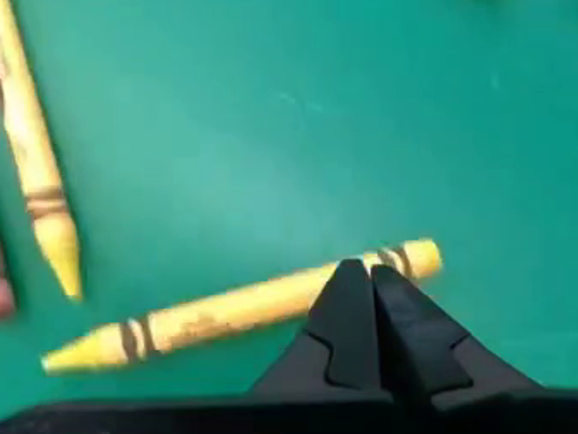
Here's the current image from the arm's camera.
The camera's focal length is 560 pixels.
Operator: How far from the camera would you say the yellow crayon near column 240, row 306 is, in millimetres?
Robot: Approximately 143 millimetres.
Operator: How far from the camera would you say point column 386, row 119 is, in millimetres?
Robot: Approximately 164 millimetres.
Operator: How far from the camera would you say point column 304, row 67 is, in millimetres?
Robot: Approximately 168 millimetres.
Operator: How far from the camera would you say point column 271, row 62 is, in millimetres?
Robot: Approximately 168 millimetres.
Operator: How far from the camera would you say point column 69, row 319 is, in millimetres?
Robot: Approximately 149 millimetres.
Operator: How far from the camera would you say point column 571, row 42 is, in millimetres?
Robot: Approximately 169 millimetres.
